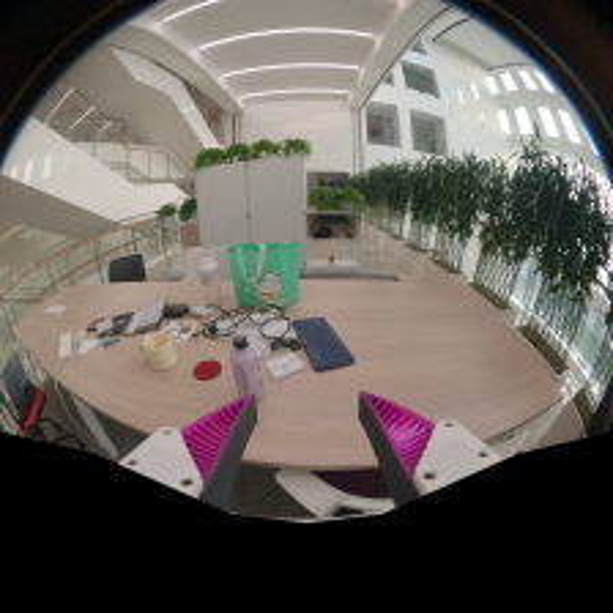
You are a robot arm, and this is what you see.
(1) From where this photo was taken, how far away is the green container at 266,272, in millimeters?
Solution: 921
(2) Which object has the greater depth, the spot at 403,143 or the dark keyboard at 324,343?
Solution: spot at 403,143
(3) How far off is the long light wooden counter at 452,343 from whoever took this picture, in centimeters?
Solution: 74.2
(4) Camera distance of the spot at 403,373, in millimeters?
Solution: 626
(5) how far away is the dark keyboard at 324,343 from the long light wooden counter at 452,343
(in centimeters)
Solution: 47.2
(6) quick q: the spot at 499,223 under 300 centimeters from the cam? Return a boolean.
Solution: true
